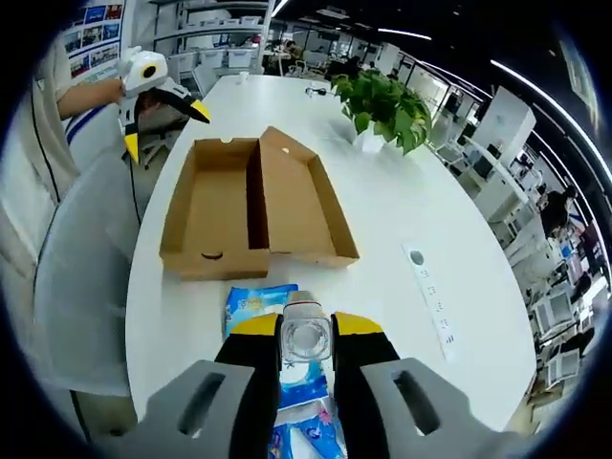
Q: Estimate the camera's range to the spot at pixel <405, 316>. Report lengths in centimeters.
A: Looks like 32.2 centimeters.
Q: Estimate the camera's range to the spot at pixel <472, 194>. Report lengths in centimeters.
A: Looks like 251.7 centimeters.
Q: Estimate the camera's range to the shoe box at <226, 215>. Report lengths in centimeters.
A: Looks like 37.7 centimeters.
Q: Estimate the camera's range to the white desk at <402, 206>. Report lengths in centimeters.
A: Looks like 52.2 centimeters.
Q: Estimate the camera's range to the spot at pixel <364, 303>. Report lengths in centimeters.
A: Looks like 32.6 centimeters.
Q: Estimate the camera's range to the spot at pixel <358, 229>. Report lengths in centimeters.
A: Looks like 42.9 centimeters.
